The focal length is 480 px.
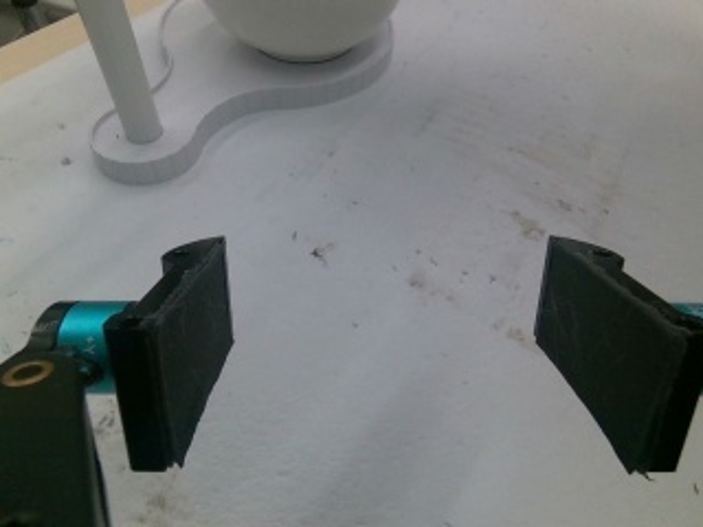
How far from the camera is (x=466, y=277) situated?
0.781 feet

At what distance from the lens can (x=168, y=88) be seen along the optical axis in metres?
0.294

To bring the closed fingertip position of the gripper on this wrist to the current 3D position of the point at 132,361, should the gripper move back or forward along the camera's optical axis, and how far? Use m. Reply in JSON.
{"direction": "back", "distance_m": 0.041}

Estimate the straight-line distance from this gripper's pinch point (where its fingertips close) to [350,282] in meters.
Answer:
0.118

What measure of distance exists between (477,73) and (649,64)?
0.481 ft

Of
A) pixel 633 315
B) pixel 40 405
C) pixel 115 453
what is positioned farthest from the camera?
pixel 115 453

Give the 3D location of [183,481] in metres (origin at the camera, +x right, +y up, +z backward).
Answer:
(-0.061, -0.080, -0.172)

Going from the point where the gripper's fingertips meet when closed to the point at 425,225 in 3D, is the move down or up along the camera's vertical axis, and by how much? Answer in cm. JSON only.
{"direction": "up", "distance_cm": 2.8}

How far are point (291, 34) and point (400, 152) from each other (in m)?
0.095

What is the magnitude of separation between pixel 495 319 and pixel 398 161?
11.4cm

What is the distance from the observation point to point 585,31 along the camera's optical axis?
1.327 ft

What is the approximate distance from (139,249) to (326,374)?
113 mm

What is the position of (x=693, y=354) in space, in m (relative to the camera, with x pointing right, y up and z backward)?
(0.051, -0.014, -0.071)

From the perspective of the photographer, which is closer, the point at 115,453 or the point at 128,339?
the point at 128,339

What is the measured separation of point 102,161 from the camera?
256 mm

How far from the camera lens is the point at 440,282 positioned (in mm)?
235

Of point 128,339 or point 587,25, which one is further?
point 587,25

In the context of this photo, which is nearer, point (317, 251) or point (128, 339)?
point (128, 339)

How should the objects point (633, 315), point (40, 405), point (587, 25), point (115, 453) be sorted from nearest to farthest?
1. point (40, 405)
2. point (633, 315)
3. point (115, 453)
4. point (587, 25)

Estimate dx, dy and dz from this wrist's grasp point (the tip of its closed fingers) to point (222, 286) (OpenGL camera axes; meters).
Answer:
(-0.037, 0.002, 0.005)

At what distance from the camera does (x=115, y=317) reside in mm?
76

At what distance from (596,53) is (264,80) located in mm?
268

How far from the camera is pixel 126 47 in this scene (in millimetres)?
225

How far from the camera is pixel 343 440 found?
0.186 m

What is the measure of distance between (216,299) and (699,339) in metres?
0.086

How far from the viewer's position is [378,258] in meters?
0.241

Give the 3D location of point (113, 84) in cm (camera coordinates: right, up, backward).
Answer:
(-12.0, 9.0, -23.7)
